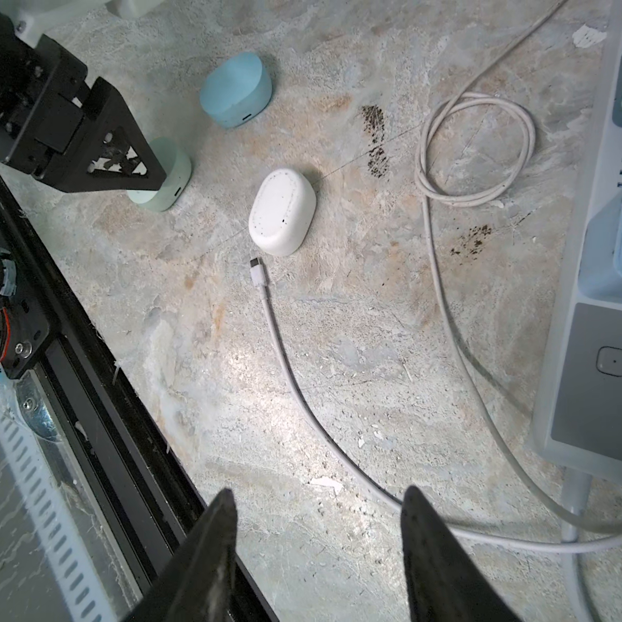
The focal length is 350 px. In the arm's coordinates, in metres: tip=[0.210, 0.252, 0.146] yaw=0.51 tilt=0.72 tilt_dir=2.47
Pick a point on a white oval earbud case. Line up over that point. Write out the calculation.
White oval earbud case: pixel (281, 211)
Spot straight below the gripper: (381, 433)
Error right in the image ≈ -0.061 m
Error up in the image ≈ 0.139 m
Image right, in the arm's axes = (cos(yaw), sin(yaw)) = (cos(0.51), sin(0.51)) = (0.873, 0.488)
Image up, in the arm's axes = (-sin(yaw), cos(yaw)) = (-0.488, 0.873)
Move = error right · image right + error up · image up = -0.061 · (0.873, 0.488) + 0.139 · (-0.488, 0.873) = (-0.121, 0.092) m
New position = tip + move = (0.210, 0.252) + (-0.121, 0.092) = (0.089, 0.344) m
Length of the move = √((-0.121)² + 0.092²) = 0.152 m
Lined up before moving (within 0.02 m)? 0.152 ≥ 0.02, so no
